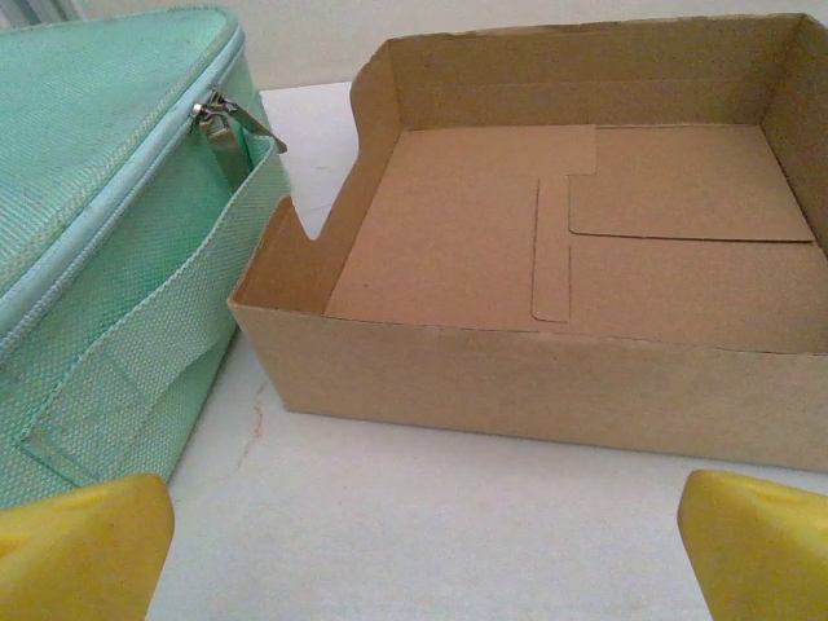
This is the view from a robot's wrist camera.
Q1. How far is it, along the gripper's heading, from the fingertips to the lid? [cm] Number only.
A1. 15.6

Q2. would 10 cm of forward travel leave the gripper short of the cardboard box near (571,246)
A2. Yep.

Q3. sideways and vertical correction to aim the gripper at the lid? [cm]
A3. left: 13.5, up: 6.6

Q4. left or right to line up w/ the cardboard box?
A4. right

